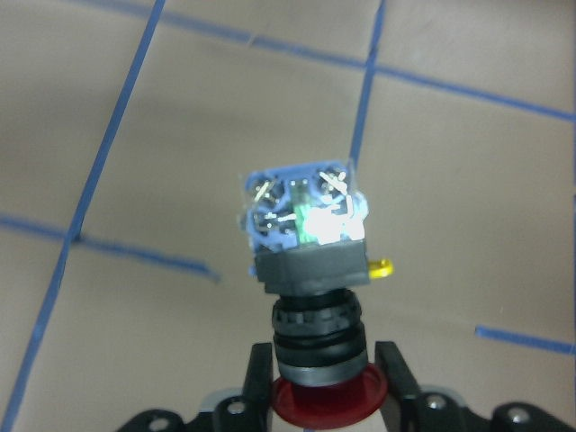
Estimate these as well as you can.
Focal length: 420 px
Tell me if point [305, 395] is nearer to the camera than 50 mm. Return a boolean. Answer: False
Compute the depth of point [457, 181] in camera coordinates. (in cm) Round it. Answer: 40
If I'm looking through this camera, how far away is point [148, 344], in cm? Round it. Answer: 34
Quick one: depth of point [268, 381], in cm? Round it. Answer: 13
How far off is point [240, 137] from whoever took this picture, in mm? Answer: 386
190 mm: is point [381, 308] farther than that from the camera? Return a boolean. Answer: True
